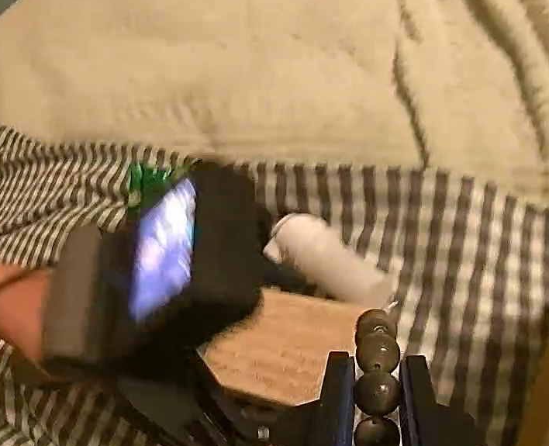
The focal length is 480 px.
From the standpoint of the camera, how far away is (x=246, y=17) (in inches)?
23.60

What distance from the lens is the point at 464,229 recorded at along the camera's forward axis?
0.313m

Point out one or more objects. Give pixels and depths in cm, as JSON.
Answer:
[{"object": "pale blanket", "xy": [338, 35], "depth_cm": 50.2}]

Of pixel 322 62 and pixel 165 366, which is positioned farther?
pixel 322 62

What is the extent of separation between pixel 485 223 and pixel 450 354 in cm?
9.7

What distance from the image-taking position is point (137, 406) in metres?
0.214

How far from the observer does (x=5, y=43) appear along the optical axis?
0.802 metres

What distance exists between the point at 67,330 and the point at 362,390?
5.99 inches

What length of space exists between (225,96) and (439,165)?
223mm

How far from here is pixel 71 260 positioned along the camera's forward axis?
0.235 meters

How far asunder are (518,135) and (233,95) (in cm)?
26.6

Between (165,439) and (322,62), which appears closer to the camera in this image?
(165,439)

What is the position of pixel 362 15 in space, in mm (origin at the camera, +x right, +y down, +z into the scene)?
(92, -238, 506)

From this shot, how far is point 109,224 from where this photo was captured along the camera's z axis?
1.481ft

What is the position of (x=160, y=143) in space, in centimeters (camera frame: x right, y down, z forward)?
(-11.8, -8.1, 47.7)

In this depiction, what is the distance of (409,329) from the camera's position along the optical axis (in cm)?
30.8

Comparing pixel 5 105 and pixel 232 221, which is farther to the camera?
pixel 5 105

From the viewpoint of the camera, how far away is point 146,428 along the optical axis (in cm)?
22.4
